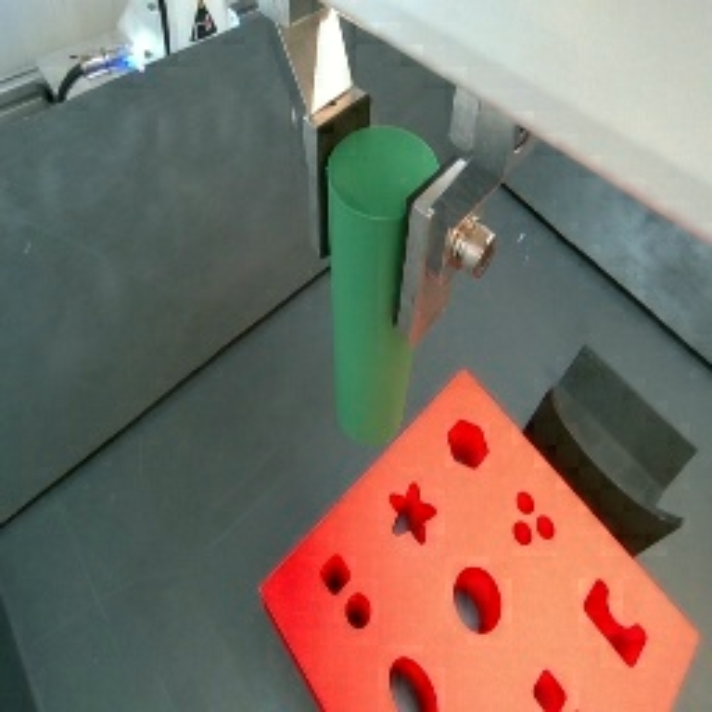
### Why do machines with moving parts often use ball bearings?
Ball bearings reduce friction so that parts can turn smoothly with less wear.

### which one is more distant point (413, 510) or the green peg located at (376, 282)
Point (413, 510) is further.

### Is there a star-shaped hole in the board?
Yes, the board has a star-shaped hole in it.

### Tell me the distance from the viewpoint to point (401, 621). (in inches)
Around 11.9 inches.

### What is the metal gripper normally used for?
Grasping and holding objects

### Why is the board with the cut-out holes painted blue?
It isn't blue; it's red.

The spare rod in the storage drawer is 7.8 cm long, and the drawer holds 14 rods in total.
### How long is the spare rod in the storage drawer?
7.8 cm

